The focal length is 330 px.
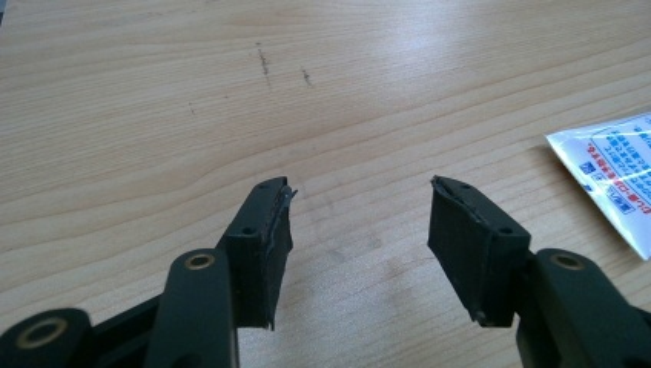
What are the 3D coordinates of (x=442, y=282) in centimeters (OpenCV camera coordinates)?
(4.5, 3.8, 12.8)

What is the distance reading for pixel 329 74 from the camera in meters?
0.189

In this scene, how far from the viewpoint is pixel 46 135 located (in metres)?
0.169

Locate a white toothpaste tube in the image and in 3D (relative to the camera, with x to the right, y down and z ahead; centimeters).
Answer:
(614,163), at (12.5, -0.9, 14.3)

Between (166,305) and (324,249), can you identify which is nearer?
(166,305)

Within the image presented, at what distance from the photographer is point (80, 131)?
0.558 feet

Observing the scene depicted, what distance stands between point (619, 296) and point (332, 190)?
0.106 meters

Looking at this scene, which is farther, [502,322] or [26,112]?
[26,112]

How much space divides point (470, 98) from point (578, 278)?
0.445 feet

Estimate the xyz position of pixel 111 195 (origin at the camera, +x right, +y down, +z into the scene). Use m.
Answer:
(-0.097, 0.005, 0.150)

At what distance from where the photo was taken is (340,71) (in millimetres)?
189

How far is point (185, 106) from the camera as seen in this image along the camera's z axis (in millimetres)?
177

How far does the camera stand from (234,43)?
0.668 ft

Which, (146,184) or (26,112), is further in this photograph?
(26,112)

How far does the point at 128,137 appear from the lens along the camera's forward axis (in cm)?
16.7

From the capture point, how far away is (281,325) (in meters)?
0.121

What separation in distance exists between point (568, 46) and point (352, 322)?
207 mm

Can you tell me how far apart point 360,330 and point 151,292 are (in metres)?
0.081
